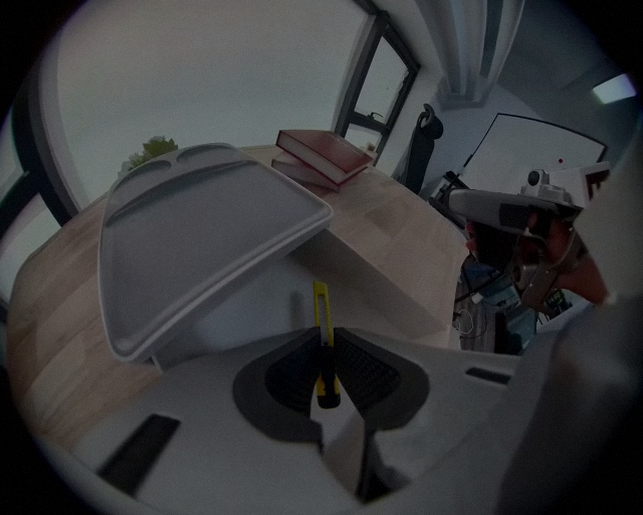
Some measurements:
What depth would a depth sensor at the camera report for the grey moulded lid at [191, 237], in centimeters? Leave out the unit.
9.0
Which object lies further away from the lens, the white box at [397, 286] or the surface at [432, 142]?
surface at [432, 142]
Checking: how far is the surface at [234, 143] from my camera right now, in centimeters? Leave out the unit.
62.8
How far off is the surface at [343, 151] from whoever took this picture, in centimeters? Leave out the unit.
31.7
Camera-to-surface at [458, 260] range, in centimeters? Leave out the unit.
31.5
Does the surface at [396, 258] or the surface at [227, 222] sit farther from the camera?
surface at [396, 258]
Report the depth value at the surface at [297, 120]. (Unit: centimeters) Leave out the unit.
75.8
